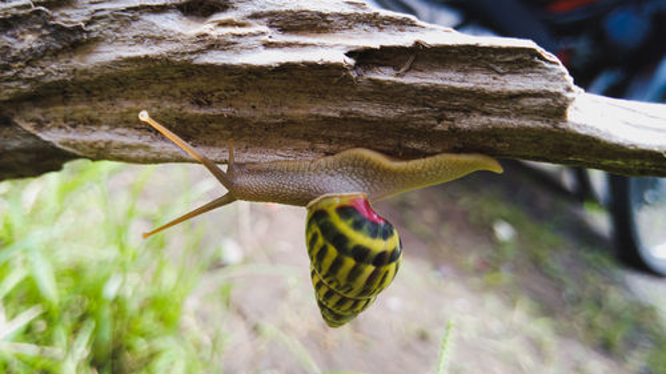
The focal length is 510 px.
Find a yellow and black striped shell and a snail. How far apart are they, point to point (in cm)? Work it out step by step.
Yellow and black striped shell: pixel (349, 254), depth ≈ 7.6 cm
Snail: pixel (336, 212), depth ≈ 7.9 cm
Gap in the image plane ≈ 0.7 cm
Depth gap = 7.9 − 7.6 = 0.3 cm
Distance = √(gap in the image plane² + depth gap²) = √(0.7² + 0.3²) = 0.8 cm
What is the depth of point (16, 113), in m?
0.08
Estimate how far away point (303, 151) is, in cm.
8.3
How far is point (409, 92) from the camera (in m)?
0.07
